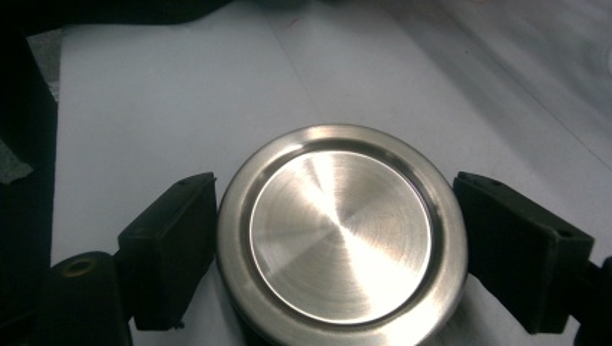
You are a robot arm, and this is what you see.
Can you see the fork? Nope
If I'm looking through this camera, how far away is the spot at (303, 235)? Measured from the camera, the spot at (303, 235) is 7.8 cm away.
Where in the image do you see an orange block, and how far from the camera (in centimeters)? The camera can't see the orange block from here.
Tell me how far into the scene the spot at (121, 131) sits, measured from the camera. In this image, the depth of the spot at (121, 131) is roughly 13.1 cm.
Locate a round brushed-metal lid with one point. (339, 235)
